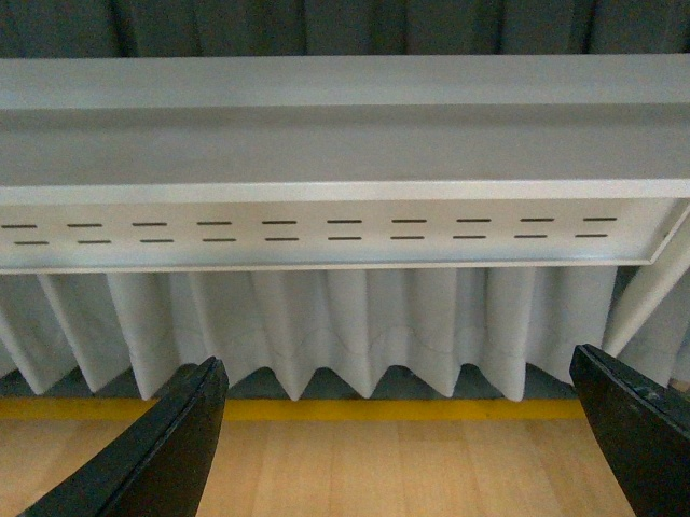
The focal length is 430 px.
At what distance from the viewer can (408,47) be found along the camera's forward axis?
0.569m

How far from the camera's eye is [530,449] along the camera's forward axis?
73.1 cm

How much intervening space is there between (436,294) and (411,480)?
0.303m

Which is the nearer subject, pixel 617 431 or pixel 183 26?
pixel 617 431

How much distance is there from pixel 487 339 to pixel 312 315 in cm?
31.5

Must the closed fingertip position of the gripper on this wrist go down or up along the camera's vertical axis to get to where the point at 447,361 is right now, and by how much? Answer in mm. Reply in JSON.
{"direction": "down", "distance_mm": 150}

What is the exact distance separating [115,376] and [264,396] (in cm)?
26.9

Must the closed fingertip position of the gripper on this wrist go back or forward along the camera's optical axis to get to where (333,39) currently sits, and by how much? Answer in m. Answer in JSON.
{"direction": "forward", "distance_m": 0.453}

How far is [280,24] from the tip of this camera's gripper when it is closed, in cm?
56.9

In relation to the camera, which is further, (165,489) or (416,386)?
(416,386)

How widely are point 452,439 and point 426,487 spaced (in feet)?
0.337

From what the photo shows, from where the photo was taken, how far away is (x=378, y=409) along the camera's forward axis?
0.799m

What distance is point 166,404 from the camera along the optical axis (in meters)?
0.081

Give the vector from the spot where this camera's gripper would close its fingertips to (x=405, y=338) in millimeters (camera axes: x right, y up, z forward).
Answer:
(103, -115, 687)

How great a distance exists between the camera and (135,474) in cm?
6.8

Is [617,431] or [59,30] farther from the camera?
[59,30]

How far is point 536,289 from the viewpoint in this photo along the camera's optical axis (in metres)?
0.722

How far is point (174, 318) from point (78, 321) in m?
0.161

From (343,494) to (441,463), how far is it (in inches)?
6.74

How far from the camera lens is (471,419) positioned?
0.779m

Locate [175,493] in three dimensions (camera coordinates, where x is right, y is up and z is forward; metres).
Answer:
(-0.031, -0.042, 0.078)

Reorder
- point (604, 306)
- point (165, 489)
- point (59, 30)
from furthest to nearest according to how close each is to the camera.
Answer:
point (604, 306) → point (59, 30) → point (165, 489)

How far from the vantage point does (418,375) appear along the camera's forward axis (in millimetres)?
769

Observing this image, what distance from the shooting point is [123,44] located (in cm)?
57.5

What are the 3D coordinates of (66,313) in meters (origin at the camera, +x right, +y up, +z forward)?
(-0.471, -0.085, 0.718)

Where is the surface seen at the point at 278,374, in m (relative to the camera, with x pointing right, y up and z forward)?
(-0.118, -0.197, 0.762)

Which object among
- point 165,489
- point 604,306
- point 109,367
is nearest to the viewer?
point 165,489
